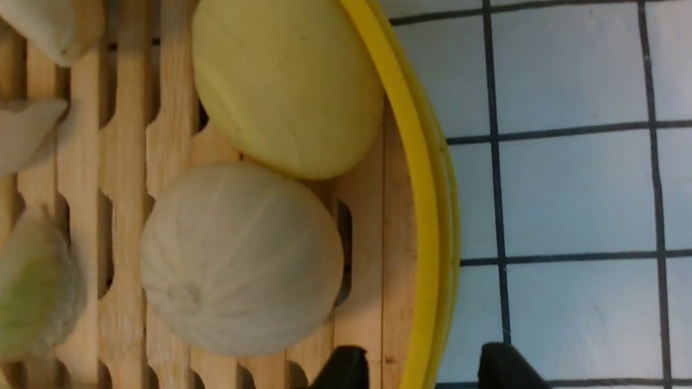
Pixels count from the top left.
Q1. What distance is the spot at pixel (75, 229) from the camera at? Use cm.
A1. Approx. 19.6 cm

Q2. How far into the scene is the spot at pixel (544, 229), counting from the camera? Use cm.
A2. Approx. 19.4 cm

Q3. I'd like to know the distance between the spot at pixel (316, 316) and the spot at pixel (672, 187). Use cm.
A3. Approx. 11.6 cm

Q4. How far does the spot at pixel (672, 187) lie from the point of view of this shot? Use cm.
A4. Approx. 18.7 cm

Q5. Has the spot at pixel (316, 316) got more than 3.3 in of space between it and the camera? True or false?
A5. True

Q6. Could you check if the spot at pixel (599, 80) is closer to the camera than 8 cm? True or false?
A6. False

